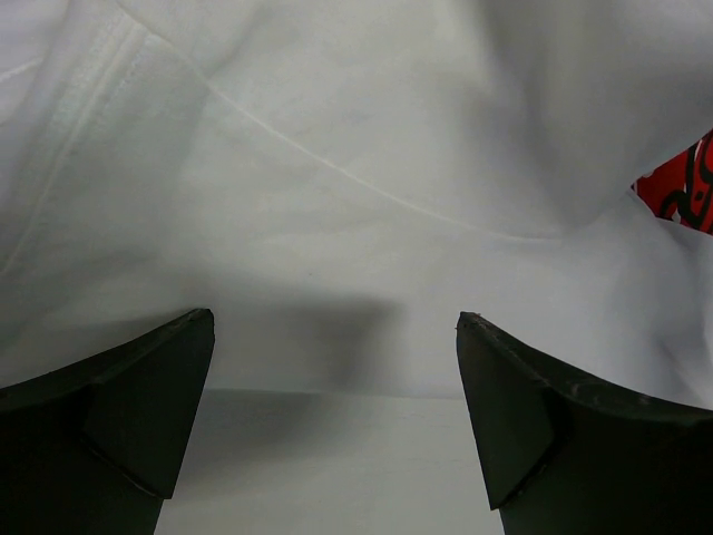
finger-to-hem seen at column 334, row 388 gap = 4.8 cm
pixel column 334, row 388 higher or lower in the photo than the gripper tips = lower
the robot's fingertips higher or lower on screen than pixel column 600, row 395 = higher
